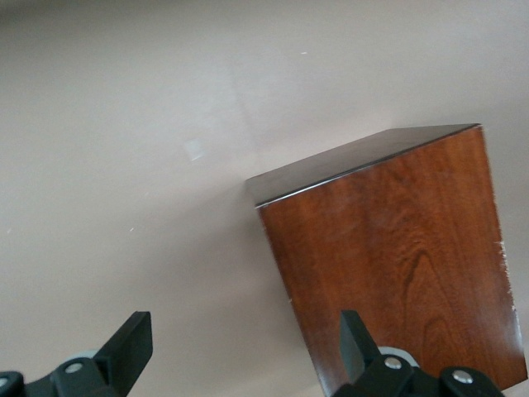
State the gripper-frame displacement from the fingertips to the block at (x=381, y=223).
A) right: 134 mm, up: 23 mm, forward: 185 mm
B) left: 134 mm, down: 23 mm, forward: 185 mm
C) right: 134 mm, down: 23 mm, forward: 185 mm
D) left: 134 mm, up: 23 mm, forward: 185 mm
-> A)
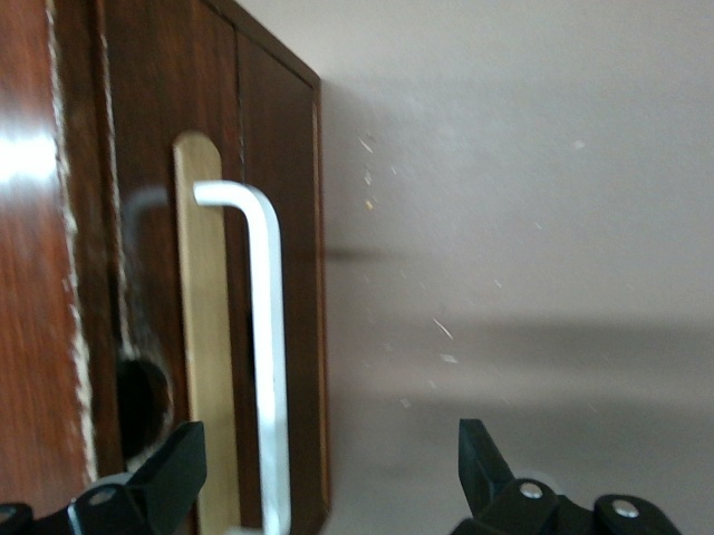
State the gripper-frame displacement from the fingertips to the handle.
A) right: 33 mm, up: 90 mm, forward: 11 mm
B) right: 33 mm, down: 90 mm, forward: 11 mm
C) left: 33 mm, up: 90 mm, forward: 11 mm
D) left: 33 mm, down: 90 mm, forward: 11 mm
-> C)
